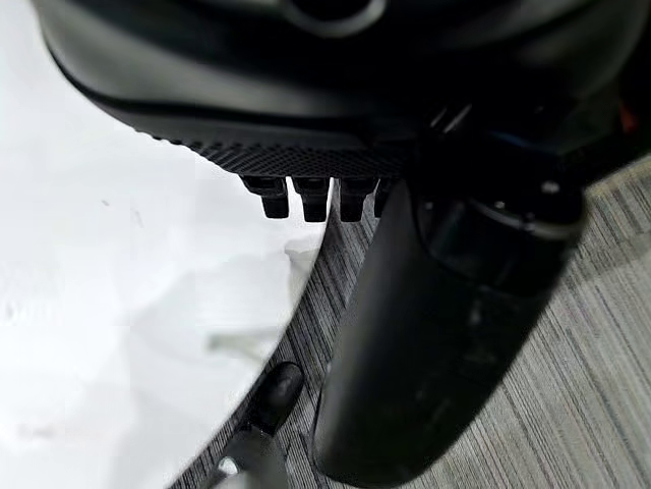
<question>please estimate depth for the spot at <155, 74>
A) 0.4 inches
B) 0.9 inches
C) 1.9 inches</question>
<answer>C</answer>
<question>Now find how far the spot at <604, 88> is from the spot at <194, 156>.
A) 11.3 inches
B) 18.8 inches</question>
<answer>A</answer>
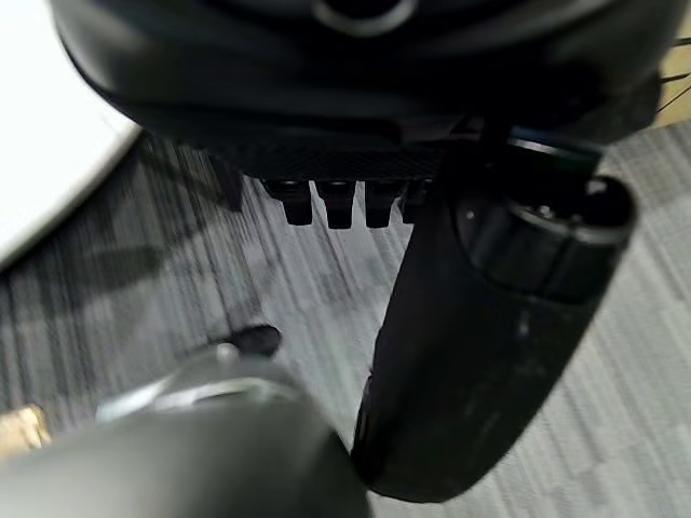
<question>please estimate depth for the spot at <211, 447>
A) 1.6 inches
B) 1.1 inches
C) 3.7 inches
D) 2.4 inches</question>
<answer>C</answer>
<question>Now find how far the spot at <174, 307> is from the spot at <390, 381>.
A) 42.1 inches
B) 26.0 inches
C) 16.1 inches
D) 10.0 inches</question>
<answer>B</answer>
